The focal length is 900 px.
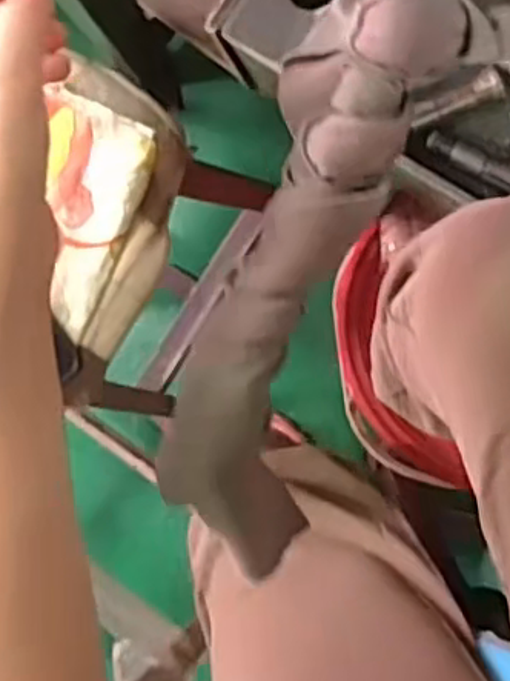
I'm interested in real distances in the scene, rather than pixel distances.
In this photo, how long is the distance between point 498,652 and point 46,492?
0.33m

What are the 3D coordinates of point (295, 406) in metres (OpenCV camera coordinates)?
(0.055, 0.086, 1.233)

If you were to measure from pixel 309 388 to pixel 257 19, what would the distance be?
751 millimetres

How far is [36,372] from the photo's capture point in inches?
12.41

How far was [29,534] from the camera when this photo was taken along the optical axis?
307mm

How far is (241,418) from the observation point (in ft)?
1.08

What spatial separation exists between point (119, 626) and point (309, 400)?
20.39 inches

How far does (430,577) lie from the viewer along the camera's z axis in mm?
584

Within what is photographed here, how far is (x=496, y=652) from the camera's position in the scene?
1.763 feet

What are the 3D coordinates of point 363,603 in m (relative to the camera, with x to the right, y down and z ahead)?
(0.064, 0.154, 0.560)

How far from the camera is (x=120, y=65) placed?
3.693 feet

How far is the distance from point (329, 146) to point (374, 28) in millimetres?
46

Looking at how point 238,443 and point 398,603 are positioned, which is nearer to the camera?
point 238,443

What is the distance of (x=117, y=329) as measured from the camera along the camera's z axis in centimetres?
57.4

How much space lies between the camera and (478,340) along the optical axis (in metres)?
0.42

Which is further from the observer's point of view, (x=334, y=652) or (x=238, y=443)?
(x=334, y=652)

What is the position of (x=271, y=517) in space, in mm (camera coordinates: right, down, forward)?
(7, 71, 382)

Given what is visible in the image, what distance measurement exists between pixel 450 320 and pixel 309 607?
21.6cm

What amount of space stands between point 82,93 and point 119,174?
0.06 meters

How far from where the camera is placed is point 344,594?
56.7 centimetres

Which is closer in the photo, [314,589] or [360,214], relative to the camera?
[360,214]
